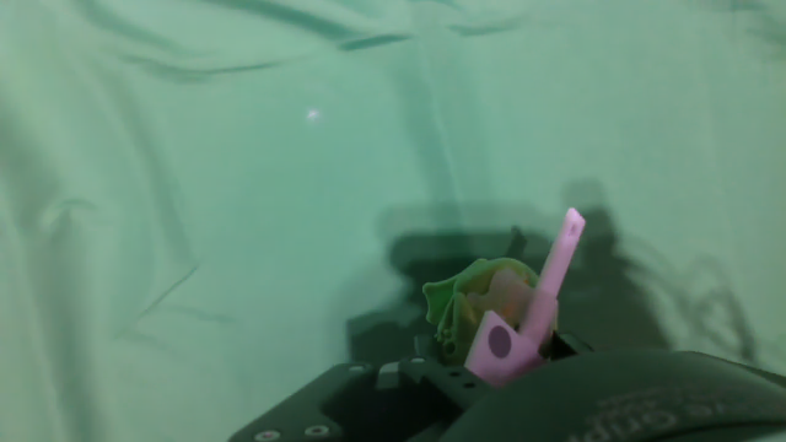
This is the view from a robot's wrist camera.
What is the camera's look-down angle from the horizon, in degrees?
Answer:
approx. 82°
